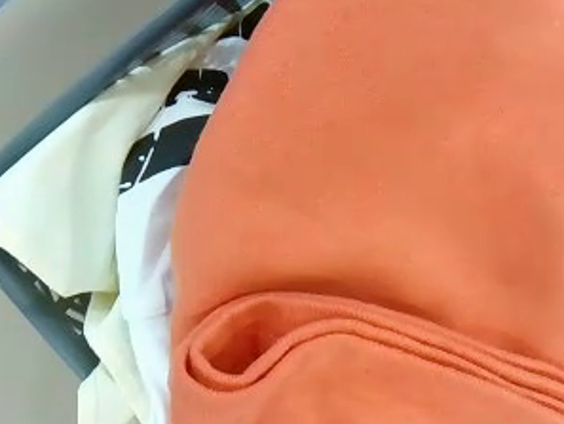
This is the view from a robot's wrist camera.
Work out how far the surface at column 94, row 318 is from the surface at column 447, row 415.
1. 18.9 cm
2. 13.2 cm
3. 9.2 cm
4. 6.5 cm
2.
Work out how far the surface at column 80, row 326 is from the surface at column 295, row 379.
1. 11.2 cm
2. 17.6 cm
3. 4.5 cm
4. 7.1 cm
1.
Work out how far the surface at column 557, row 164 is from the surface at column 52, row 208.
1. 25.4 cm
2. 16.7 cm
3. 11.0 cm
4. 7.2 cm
2.
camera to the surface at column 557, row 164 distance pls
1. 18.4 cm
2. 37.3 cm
1.
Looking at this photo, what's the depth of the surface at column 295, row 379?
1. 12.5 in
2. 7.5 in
2.
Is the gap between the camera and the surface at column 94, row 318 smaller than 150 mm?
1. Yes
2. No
2.
